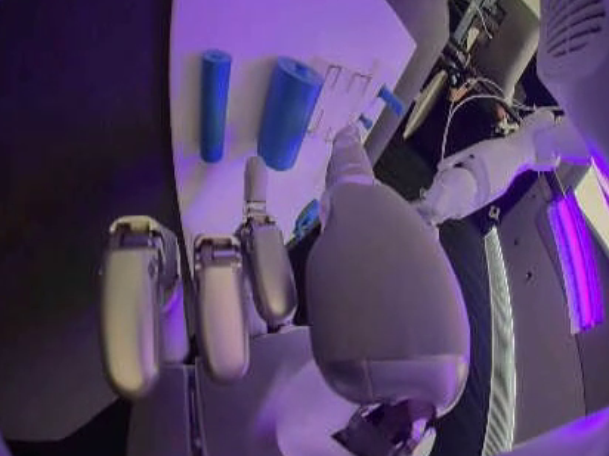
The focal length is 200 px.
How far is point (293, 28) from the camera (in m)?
0.103
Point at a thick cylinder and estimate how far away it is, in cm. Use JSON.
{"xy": [288, 112], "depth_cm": 11.6}
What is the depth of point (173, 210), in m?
0.128
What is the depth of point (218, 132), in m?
0.096
